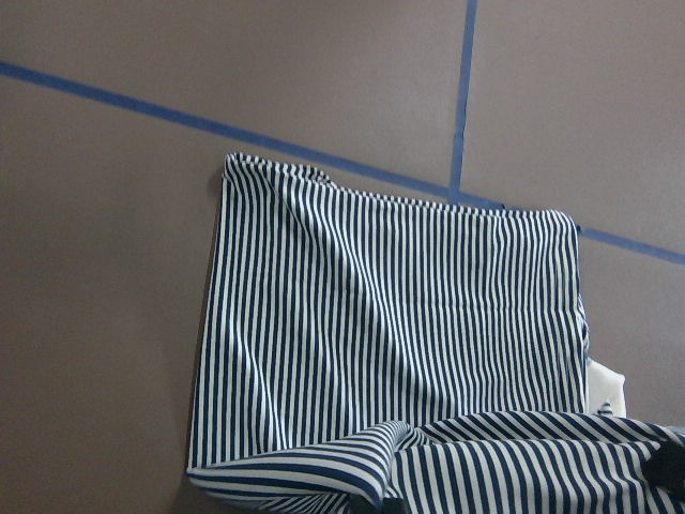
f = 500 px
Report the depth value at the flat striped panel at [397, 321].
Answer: It's 38 cm away.
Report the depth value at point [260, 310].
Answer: It's 35 cm away.
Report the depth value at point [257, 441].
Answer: It's 33 cm away.
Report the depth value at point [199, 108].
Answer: It's 39 cm away.
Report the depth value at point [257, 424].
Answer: It's 33 cm away.
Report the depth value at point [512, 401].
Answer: It's 39 cm away.
